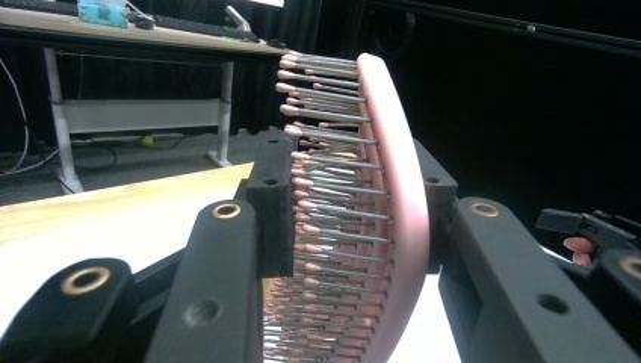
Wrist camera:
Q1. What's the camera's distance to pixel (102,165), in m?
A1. 1.679 m

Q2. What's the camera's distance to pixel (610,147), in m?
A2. 0.927 m

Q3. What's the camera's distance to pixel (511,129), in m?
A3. 1.126 m

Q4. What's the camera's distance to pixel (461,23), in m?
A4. 1.163 m

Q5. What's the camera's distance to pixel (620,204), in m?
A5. 0.926 m

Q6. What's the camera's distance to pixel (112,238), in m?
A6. 0.351 m

